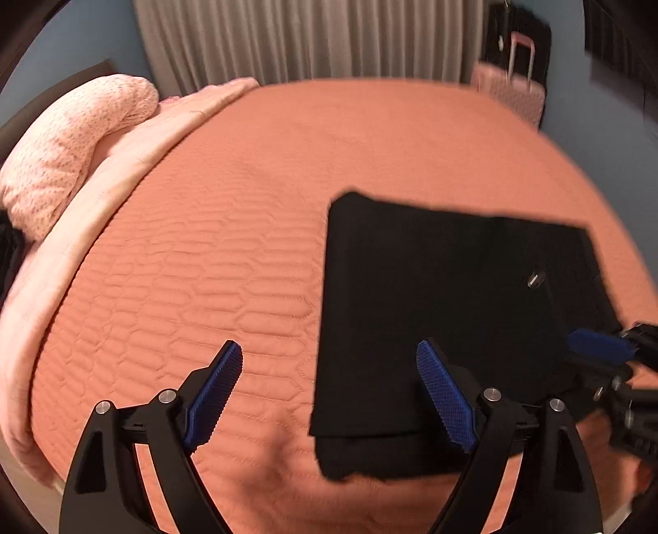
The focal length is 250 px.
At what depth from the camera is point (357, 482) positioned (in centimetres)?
14.1

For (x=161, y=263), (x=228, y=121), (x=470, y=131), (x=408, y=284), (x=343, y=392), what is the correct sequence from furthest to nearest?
(x=228, y=121), (x=470, y=131), (x=161, y=263), (x=408, y=284), (x=343, y=392)

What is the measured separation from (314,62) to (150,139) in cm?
114.8

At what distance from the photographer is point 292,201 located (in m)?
0.335

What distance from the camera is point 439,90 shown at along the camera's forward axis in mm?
795

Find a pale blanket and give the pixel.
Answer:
(122, 164)

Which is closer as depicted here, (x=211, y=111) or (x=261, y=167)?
(x=261, y=167)

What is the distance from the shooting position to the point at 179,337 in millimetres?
220

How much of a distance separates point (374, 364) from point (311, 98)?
2.817 ft

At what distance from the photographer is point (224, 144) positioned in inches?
19.92

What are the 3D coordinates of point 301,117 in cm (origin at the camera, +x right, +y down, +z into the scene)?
(-7.4, -41.3, 56.9)

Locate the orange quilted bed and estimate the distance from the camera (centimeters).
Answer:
[246,206], 33.8 centimeters

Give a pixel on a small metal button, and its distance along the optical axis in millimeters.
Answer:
(535,279), 189 millimeters

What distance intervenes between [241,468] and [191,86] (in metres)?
2.156

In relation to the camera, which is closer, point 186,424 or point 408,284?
point 186,424

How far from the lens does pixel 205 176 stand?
416 millimetres

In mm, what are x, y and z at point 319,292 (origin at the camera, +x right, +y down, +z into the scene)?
(-9, 16, 243)

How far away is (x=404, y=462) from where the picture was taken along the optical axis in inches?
4.84

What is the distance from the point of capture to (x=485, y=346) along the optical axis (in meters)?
0.163

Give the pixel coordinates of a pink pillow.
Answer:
[70,147]

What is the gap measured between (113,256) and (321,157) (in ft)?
1.315

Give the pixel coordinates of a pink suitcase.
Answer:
(512, 88)
